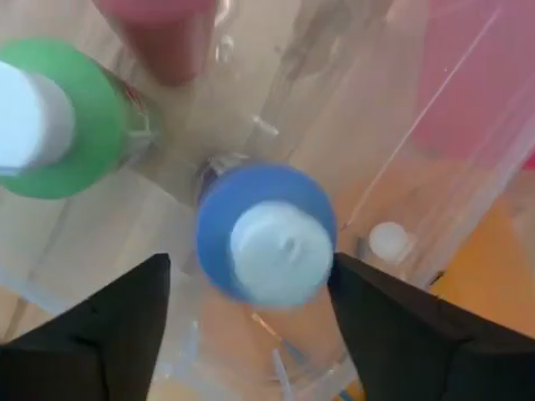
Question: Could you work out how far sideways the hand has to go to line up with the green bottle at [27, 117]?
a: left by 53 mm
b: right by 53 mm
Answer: a

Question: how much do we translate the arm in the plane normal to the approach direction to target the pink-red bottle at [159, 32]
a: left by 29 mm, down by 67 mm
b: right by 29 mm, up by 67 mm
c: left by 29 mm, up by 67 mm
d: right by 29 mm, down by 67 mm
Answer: c

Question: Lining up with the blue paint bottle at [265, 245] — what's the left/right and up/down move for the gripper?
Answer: Right by 3 mm, up by 13 mm.

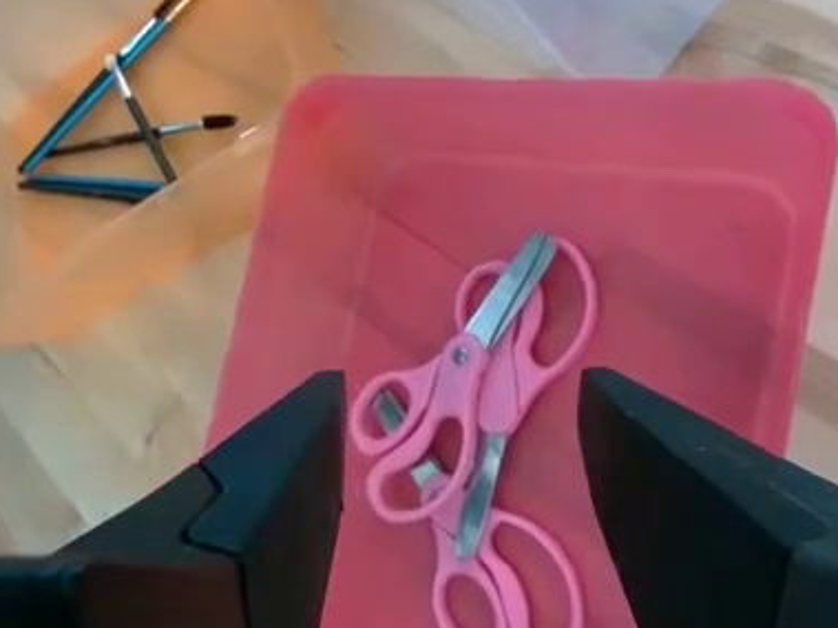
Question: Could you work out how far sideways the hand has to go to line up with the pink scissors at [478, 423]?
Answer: Right by 17 mm.

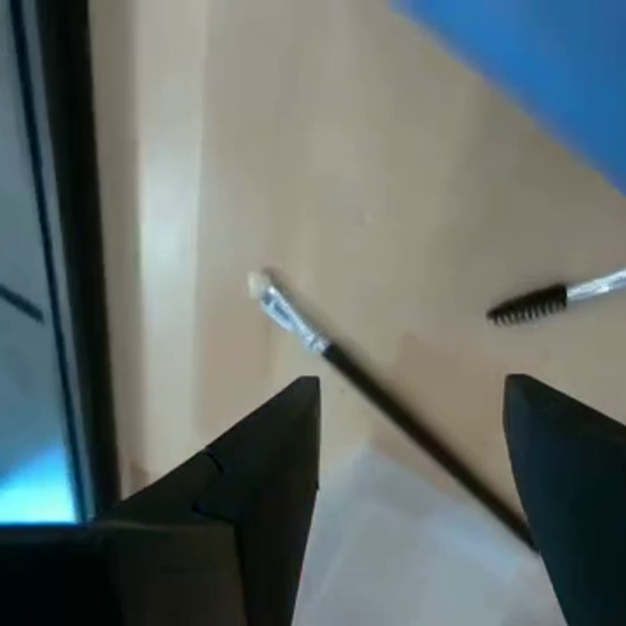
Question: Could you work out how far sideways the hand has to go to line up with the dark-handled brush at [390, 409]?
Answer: Left by 3 mm.

